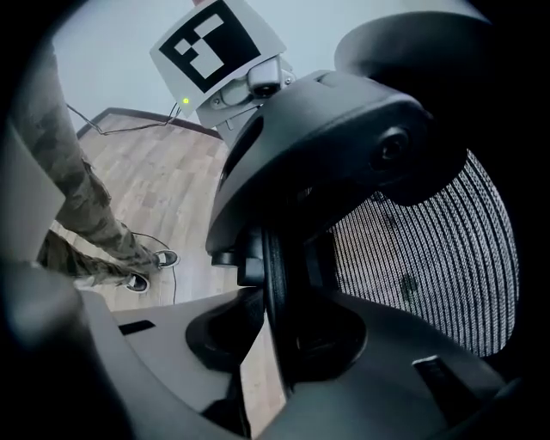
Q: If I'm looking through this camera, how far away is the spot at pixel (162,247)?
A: Along the camera's viewing axis, the spot at pixel (162,247) is 662 mm out.
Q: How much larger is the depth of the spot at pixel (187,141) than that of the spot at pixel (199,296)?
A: With the spot at pixel (199,296) set to zero depth, the spot at pixel (187,141) sits at 443 mm.
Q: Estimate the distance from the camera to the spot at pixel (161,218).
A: The spot at pixel (161,218) lies at roughly 721 mm from the camera.
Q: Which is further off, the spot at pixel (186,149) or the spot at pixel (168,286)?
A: Measured from the camera, the farther of the spot at pixel (186,149) and the spot at pixel (168,286) is the spot at pixel (186,149).
